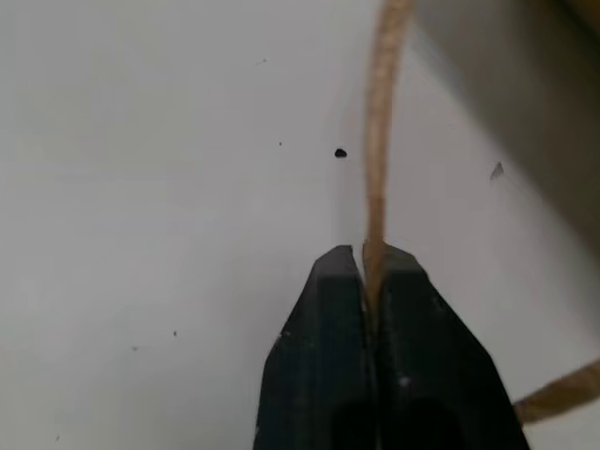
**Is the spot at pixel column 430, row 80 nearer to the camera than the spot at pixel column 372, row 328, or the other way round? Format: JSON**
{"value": "spot at pixel column 372, row 328"}

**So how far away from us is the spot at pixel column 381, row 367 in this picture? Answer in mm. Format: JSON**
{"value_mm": 68}

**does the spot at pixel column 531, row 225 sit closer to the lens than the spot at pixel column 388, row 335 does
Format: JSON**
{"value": false}

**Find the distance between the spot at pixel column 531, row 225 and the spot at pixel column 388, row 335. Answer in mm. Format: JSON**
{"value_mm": 64}

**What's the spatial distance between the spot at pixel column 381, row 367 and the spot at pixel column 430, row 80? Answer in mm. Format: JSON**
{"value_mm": 83}

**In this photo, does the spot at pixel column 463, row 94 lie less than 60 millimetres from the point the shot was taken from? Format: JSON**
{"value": false}

